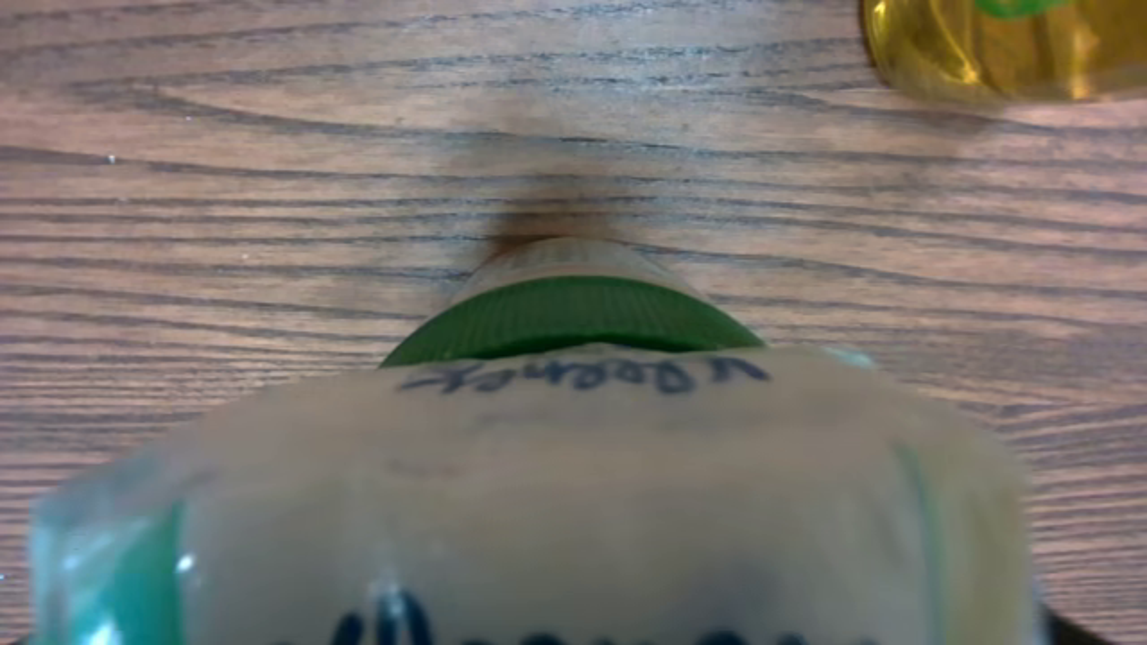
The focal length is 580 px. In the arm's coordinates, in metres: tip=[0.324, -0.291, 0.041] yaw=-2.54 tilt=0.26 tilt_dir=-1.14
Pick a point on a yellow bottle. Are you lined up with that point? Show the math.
Yellow bottle: at (961, 51)
Going straight down, the gripper lands at: (562, 425)
Error right in the image ~ 0.069 m
Error up in the image ~ 0.080 m
Image right, in the arm's axes = (cos(yaw), sin(yaw)) = (cos(-2.54), sin(-2.54)) = (-0.824, -0.566)
Image up, in the arm's axes = (-sin(yaw), cos(yaw)) = (0.566, -0.824)
Move = error right * image right + error up * image up = 0.069 * (-0.824, -0.566) + 0.080 * (0.566, -0.824) = (-0.012, -0.105) m
New position = tip + move = (0.324, -0.291) + (-0.012, -0.105) = (0.312, -0.396) m
Distance to move = sqrt((-0.012)**2 + (-0.105)**2) = 0.106 m
Lined up (within 0.02 m)? 0.106 >= 0.02, so no
